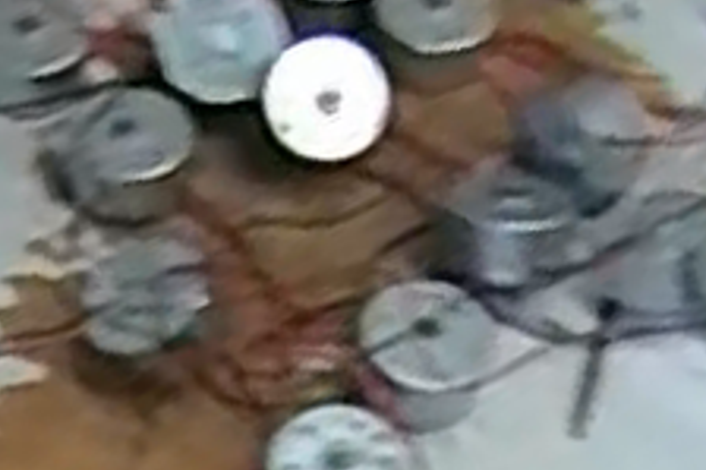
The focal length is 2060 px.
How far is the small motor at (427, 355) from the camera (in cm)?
36.6
